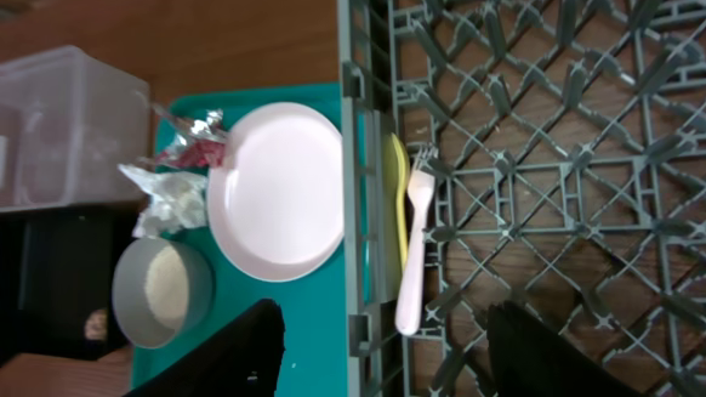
Say the red wrapper is blown leftward. Does it drift toward the middle or the edge of the image?
Options: the edge | the middle
Answer: the edge
Suppose the red wrapper was the goal and the gripper had been traveling to the left as the camera sees it. Has it overshot or stopped short?
Options: stopped short | overshot
Answer: stopped short
